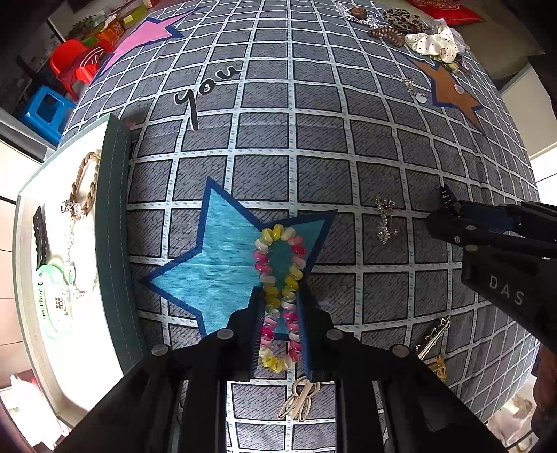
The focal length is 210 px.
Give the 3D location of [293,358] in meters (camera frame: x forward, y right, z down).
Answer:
(0.120, 0.008, 0.075)

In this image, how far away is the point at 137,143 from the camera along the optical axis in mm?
142

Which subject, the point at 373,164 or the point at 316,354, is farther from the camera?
the point at 373,164

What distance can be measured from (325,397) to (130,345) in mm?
138

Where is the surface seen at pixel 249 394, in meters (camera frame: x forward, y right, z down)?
(0.119, -0.022, 0.108)

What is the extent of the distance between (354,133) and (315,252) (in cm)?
9.7

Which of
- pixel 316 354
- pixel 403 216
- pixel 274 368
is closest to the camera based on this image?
pixel 316 354

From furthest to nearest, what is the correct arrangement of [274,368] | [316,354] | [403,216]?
[403,216], [274,368], [316,354]

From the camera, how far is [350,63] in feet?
0.521

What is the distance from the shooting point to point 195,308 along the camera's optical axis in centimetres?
12.7

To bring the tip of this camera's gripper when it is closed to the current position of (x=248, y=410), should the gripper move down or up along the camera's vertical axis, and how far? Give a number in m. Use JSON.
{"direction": "down", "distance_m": 0.089}

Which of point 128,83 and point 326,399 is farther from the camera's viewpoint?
point 128,83

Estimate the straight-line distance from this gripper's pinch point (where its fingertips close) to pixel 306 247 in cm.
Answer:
3.3

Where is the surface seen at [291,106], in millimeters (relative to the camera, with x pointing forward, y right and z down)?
(147, 9, -104)

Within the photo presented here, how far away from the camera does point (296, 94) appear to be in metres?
0.149

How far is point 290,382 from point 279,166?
0.148 m

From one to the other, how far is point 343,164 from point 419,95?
0.140 metres

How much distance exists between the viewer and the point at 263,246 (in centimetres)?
12.6

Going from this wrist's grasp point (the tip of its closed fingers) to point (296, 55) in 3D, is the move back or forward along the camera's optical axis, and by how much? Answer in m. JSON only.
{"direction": "forward", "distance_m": 0.027}

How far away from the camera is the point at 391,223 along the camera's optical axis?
136mm

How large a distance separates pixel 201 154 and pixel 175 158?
0.82 inches

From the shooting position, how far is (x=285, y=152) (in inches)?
5.57

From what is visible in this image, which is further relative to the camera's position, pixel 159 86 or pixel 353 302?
pixel 159 86

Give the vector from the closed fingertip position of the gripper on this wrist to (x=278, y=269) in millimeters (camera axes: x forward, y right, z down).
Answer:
(1, -1, -16)

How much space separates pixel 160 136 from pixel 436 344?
284 millimetres

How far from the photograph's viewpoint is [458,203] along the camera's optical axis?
108mm

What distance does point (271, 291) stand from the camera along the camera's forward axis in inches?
4.94
